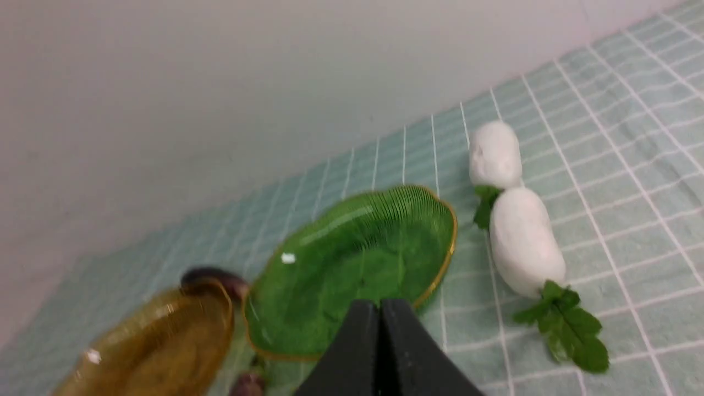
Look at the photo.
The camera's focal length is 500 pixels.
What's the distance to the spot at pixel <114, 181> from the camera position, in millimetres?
930 millimetres
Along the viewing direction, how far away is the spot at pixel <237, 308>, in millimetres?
609 millimetres
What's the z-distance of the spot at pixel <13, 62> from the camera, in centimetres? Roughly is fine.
79 centimetres
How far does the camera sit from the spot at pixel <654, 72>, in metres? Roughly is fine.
0.57 metres
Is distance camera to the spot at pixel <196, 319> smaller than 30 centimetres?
No
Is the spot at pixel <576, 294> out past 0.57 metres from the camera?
No
